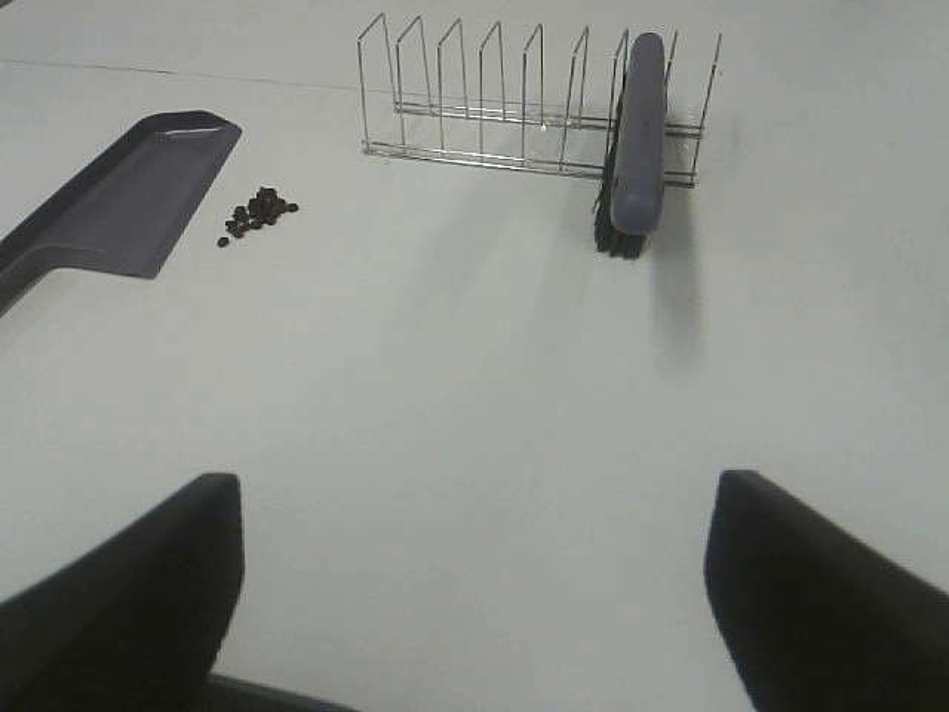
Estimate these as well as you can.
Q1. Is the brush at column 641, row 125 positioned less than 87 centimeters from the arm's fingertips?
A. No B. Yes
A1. B. Yes

